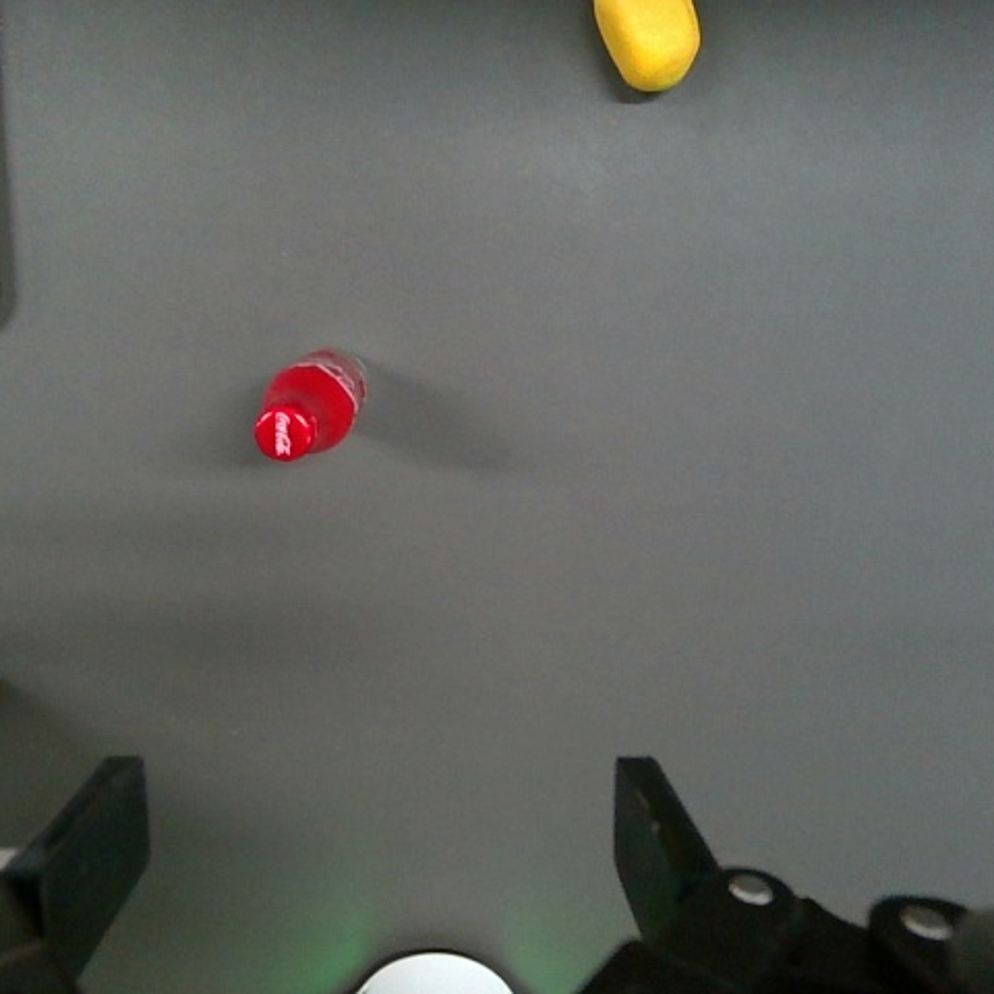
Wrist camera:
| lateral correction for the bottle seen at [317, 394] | Left. |
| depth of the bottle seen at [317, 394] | 420mm. |
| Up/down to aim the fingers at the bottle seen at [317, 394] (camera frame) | Up. |
